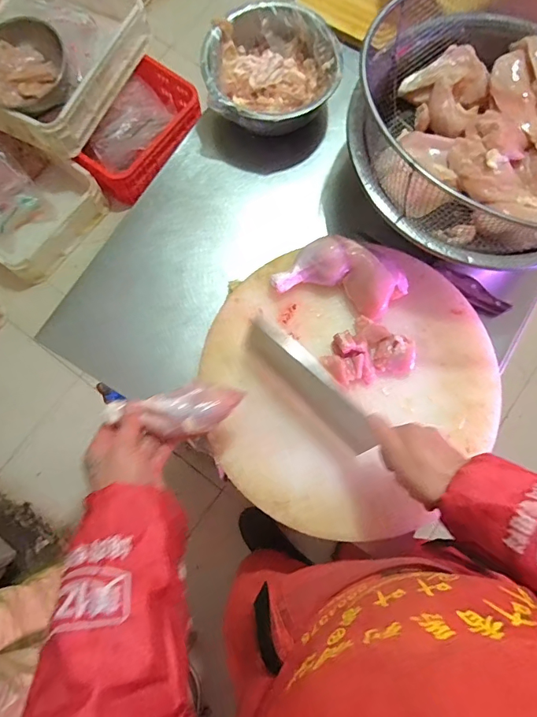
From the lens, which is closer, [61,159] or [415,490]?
[415,490]

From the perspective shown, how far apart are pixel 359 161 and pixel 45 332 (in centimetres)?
49.9

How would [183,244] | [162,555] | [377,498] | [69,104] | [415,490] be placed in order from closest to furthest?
[162,555]
[415,490]
[377,498]
[183,244]
[69,104]

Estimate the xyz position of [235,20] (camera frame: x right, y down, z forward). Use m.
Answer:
(-0.051, -0.517, 0.669)

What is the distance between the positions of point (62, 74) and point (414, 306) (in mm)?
1338

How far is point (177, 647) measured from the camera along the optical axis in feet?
1.165

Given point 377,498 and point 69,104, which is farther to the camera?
point 69,104

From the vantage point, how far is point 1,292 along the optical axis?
1.501m

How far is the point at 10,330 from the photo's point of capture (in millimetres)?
1470

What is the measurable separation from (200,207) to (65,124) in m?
0.982

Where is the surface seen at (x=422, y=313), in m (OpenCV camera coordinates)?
(0.217, -0.064, 0.618)

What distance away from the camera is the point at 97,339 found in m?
0.629

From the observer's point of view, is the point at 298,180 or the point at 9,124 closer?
the point at 298,180

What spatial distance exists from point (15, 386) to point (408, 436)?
1.396 metres

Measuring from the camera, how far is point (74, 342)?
640 mm

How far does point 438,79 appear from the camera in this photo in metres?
0.619

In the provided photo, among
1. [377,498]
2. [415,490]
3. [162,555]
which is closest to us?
[162,555]

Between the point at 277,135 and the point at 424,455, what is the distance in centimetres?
53.7

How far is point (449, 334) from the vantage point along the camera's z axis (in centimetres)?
61.3

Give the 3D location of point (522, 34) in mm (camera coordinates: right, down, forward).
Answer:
(356, -454, 613)

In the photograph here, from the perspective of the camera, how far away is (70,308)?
24.90 inches

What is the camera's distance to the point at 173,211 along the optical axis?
0.657 metres

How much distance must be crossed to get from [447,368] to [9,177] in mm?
1541
